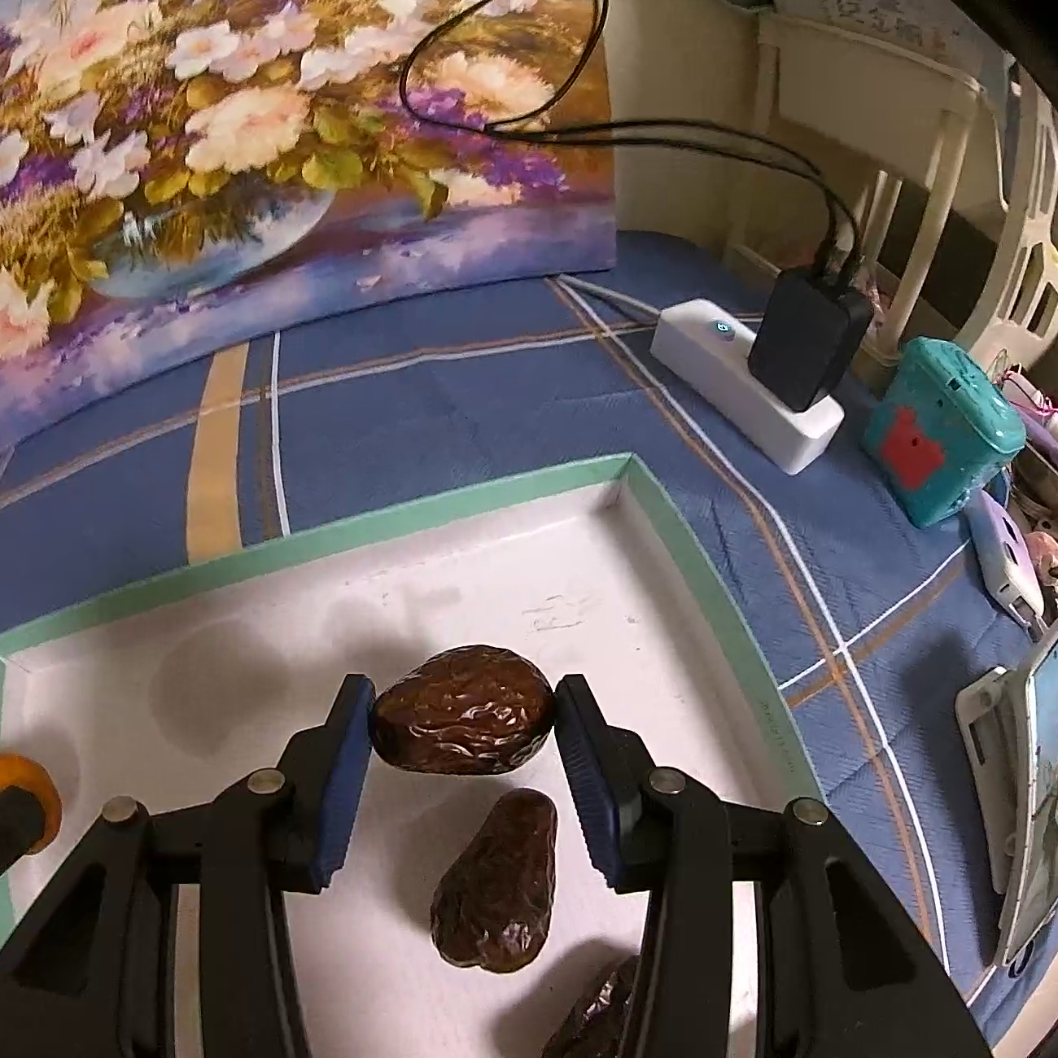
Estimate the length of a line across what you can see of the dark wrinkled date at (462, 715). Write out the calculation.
Real span ≈ 3.0 cm
Opposite edges: (462, 646), (462, 776)
Apparent span = 776 - 646 = 130 px
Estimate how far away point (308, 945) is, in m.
0.12
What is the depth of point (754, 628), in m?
0.17
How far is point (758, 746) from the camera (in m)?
0.13
